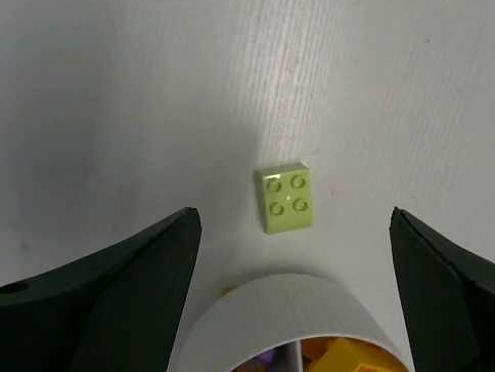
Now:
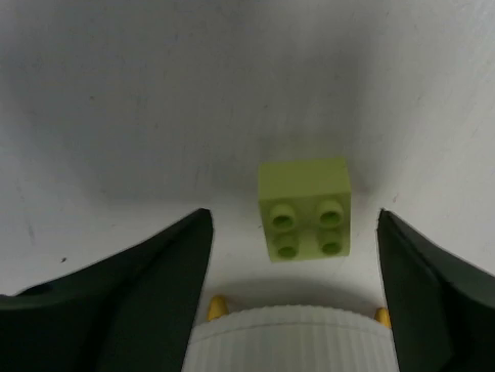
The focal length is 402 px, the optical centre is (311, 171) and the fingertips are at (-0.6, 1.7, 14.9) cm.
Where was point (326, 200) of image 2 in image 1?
[296, 168]
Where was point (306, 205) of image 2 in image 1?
[285, 172]
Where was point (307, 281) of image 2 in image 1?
[290, 256]
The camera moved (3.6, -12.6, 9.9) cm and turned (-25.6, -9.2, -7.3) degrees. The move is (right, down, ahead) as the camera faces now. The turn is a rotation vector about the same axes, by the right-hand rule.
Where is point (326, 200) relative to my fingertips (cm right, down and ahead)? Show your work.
Same point in image 1: (296, 168)
Lens distortion: small
Without the rotation = (296, 168) rotated by (25.6, 9.2, 7.3) degrees = (377, -24)
Shift in y = -24 - 200 = -224 px
Pixels from centre = -24 - 171 = -195 px
Depth = (focal length * move down - pixels from centre * move ahead) / shift = (402 * (-12.6) - (-195) * 9.9) / (-224) = (-5065.2 - (-1930.5)) / (-224) = -3134.7 / (-224) = 14.0 cm
Right of the camera = (x - centre x) * depth / focal length = (326 - 311) * 14.0 / 402 = 0.5 cm
Down from the camera = (y - centre y) * depth / focal length = (200 - 171) * 14.0 / 402 = 1.0 cm
From the fingertips = (right, down, depth) - fingertips = (0.5, 1.0, 14.0) - (-0.6, 1.7, 14.9) = (1.1, -0.7, -0.9) cm
Is that point where the fingertips would close? maybe
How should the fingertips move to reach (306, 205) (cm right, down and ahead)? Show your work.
Same point in image 1: (285, 172)
Lens distortion: small
Without the rotation = (285, 172) rotated by (25.6, 9.2, 7.3) degrees = (364, -20)
Shift in y = -20 - 205 = -225 px
Pixels from centre = -20 - 171 = -191 px
Depth = (focal length * move down - pixels from centre * move ahead) / shift = (402 * (-12.6) - (-191) * 9.9) / (-225) = (-5065.2 - (-1890.9)) / (-225) = -3174.3 / (-225) = 14.1 cm
Right of the camera = (x - centre x) * depth / focal length = (306 - 311) * 14.1 / 402 = -0.2 cm
Down from the camera = (y - centre y) * depth / focal length = (205 - 171) * 14.1 / 402 = 1.2 cm
From the fingertips = (right, down, depth) - fingertips = (-0.2, 1.2, 14.1) - (-0.6, 1.7, 14.9) = (0.4, -0.5, -0.8) cm
Is that point where the fingertips would close? yes
